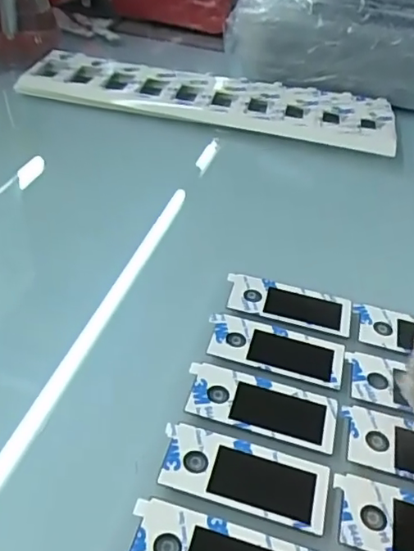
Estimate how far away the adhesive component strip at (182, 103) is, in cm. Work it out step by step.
Edge pixels: (30, 67), (396, 129)
True span: about 29.5 cm
Span in the image = sqrt((396 - 30)^2 + (129 - 67)^2) = 371 px
Focal length: about 560 px
Depth = focal length * true span / span in the image = 560 * 29.5 / 371 = 44.5 cm
